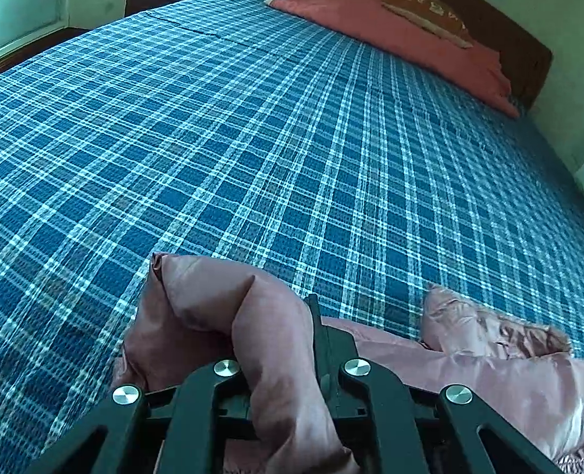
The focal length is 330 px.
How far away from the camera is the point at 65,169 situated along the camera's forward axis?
0.226 metres

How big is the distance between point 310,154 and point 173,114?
0.159 m

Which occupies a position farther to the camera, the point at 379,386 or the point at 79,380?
the point at 79,380

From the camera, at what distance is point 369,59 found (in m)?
0.752

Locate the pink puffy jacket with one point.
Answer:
(531,385)

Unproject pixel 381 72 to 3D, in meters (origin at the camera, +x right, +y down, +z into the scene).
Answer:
(0.219, -0.399, 0.696)

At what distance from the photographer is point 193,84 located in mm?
378

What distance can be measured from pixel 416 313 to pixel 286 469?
0.218m

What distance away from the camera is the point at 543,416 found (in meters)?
0.139

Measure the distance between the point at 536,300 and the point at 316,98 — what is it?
42.5cm

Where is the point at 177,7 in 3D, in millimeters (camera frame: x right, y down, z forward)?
(-293, -584, 636)

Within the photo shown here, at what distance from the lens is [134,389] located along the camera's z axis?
70 mm

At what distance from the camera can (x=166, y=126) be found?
30.5 centimetres

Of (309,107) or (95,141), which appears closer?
(95,141)

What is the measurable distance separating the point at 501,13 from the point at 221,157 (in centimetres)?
175.1

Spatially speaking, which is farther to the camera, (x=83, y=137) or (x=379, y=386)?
(x=83, y=137)

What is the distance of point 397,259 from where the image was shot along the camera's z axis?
288mm

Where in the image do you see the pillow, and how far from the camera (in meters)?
(388,27), 0.947 meters

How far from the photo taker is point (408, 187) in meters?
0.375
